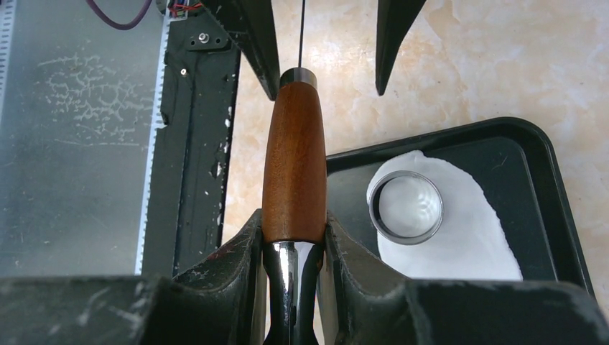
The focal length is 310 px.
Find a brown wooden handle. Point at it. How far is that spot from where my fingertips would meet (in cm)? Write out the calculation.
Where the fingertips would meet: pixel (296, 217), depth ≈ 14.9 cm
Brown wooden handle: pixel (294, 167), depth ≈ 11.6 cm
Ahead = object depth − fingertip depth = 11.6 − 14.9 = -3.3 cm
Right of the fingertips ≈ 0.0 cm
Down from the fingertips ≈ -2.3 cm
Total distance = √(ahead² + right² + down²) = √((-3.3)² + 0.0² + (-2.3)²) = 4.0 cm
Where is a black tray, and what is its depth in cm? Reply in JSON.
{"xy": [500, 149], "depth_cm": 30.6}
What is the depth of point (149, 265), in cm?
42.5
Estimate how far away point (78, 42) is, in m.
0.500
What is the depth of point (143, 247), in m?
0.431
